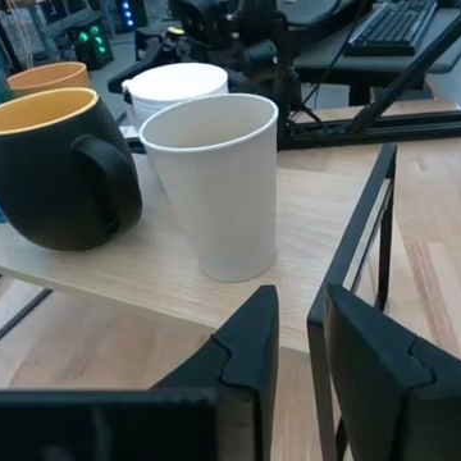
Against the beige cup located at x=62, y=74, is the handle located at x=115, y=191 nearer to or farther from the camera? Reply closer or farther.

Closer.

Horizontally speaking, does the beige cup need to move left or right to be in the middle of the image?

Right.

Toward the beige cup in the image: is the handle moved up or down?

Up.

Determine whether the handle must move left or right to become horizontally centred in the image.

Right.

